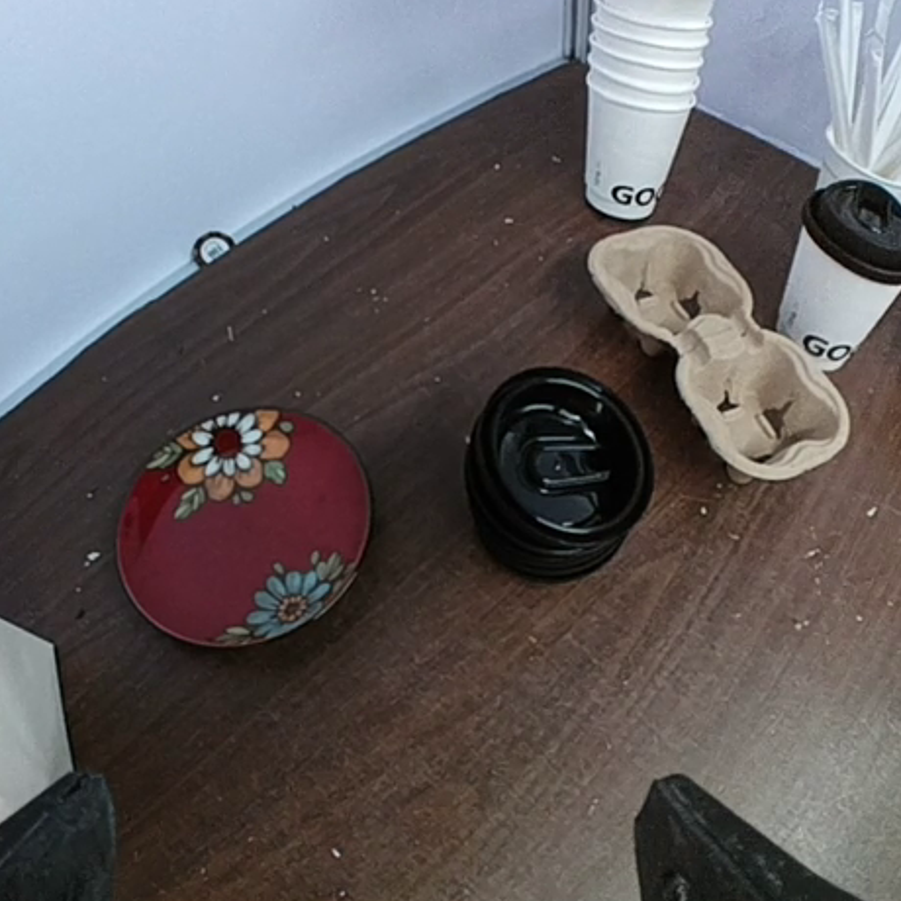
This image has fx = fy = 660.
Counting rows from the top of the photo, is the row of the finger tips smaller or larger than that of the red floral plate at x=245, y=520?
larger

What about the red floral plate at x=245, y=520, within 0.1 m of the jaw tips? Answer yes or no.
no

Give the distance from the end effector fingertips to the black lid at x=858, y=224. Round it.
43 cm

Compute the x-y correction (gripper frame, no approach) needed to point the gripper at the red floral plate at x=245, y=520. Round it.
left by 8 cm, down by 10 cm

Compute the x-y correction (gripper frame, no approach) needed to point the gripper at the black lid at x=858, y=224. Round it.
right by 30 cm, up by 10 cm

